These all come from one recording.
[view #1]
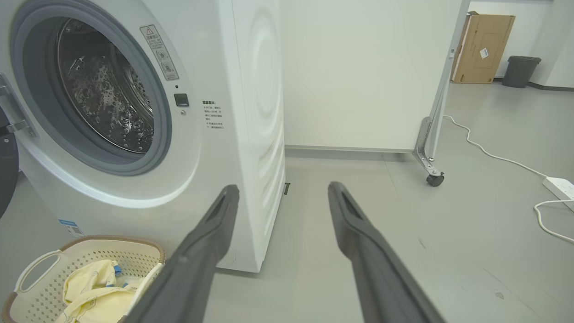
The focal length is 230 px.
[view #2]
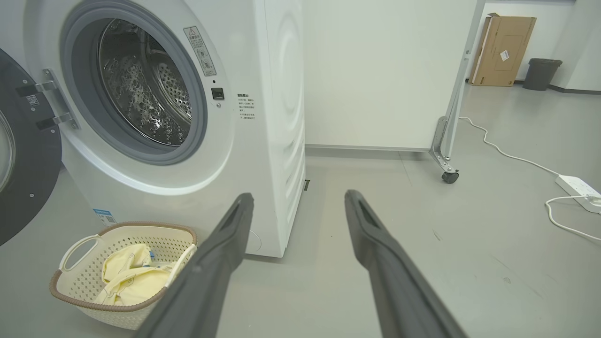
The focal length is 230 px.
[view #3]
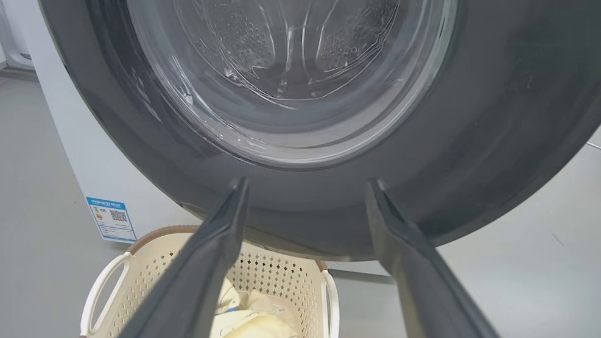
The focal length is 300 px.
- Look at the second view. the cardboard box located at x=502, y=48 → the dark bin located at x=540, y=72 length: 0.506 m
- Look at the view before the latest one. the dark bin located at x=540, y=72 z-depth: 2.375 m
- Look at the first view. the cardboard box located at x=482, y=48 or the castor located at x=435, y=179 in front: the castor
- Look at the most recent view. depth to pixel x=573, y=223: 0.810 m
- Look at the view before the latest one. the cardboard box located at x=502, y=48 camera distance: 2.349 m
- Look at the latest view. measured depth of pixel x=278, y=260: 0.492 m
